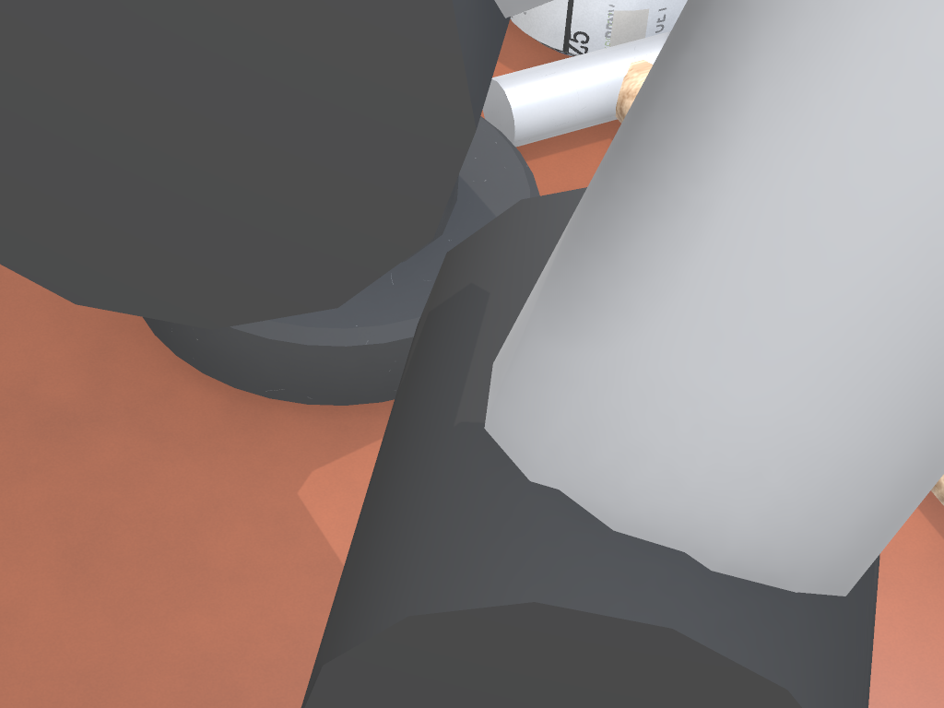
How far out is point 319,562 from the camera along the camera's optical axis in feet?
2.246

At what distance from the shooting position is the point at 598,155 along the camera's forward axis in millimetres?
834

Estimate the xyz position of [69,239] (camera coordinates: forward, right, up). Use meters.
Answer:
(0.359, -0.065, 0.018)

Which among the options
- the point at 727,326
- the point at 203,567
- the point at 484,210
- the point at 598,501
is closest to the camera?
the point at 727,326

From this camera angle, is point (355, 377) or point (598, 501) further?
point (355, 377)

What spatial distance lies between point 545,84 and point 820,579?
1.484 ft

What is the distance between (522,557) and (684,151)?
0.257 feet

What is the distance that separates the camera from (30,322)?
0.752 m

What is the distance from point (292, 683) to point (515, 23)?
12.90 inches

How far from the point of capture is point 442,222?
2.426ft

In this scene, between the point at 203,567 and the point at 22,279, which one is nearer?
the point at 203,567

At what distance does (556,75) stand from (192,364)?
185 millimetres

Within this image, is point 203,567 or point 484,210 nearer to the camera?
point 203,567

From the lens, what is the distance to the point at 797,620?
0.386 meters

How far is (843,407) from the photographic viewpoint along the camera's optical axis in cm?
35.1

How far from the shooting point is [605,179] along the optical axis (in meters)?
0.376

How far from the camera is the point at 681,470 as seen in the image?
0.370 m

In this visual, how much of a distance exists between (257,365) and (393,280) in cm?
5.2

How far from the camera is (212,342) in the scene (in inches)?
28.40

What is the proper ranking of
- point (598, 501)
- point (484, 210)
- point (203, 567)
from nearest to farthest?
point (598, 501) < point (203, 567) < point (484, 210)

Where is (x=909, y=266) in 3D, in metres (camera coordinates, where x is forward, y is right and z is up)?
(0.329, 0.064, 0.013)

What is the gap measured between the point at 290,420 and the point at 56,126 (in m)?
0.388

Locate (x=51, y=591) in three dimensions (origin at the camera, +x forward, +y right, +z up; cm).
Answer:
(67.0, -12.6, -7.1)
